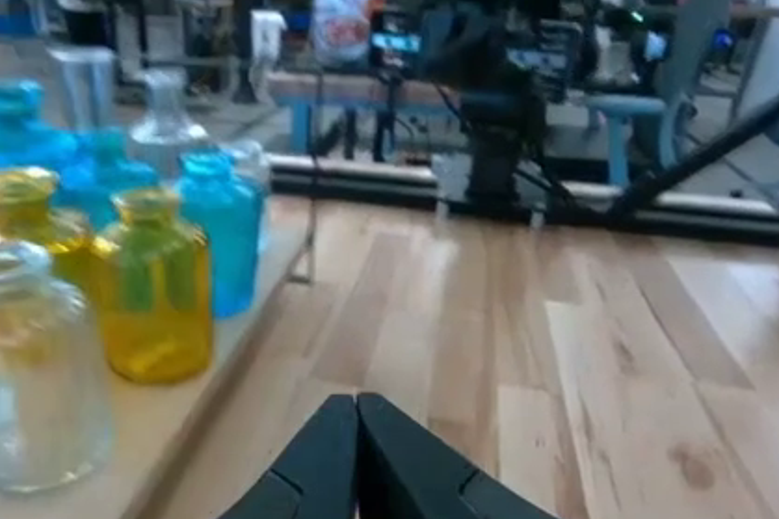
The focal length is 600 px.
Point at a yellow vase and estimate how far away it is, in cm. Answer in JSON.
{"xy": [149, 248], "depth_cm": 29.7}
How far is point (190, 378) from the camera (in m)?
0.333
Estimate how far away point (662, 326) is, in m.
0.487
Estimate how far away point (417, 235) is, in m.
0.649
